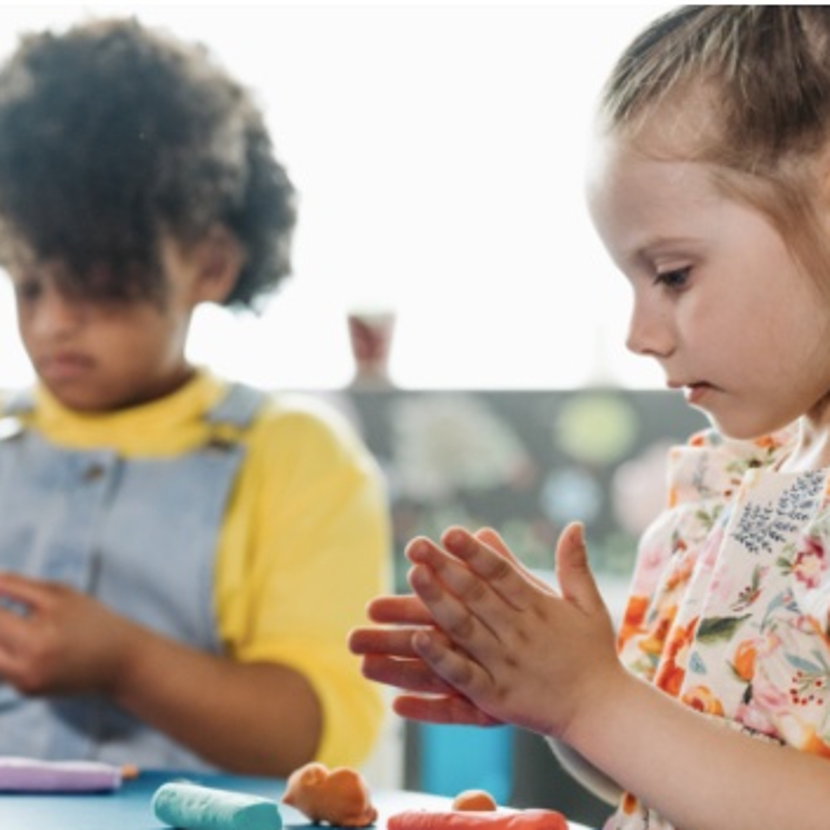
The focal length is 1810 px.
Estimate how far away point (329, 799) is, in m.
0.655
